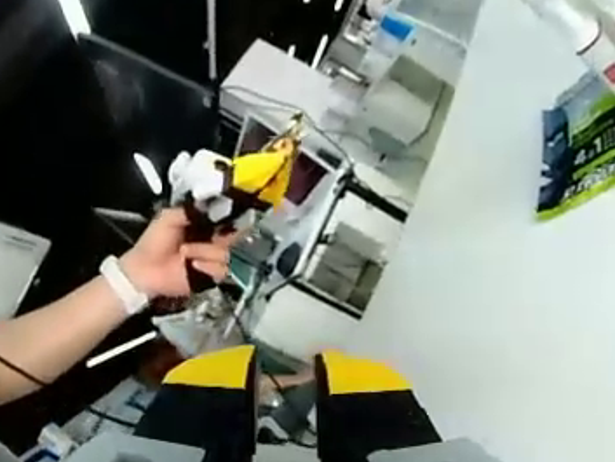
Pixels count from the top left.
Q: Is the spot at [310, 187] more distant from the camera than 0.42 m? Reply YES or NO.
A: YES
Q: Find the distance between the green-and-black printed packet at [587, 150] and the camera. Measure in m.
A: Roughly 0.237 m from the viewpoint.
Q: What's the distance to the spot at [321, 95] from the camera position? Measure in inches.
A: Maybe 166.0 in.
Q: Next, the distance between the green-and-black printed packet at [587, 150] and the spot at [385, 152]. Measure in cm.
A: Estimated: 421.0 cm.
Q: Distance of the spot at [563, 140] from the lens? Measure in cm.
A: Estimated at 28.0 cm.
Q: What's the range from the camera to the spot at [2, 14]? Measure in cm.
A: Around 119.6 cm.
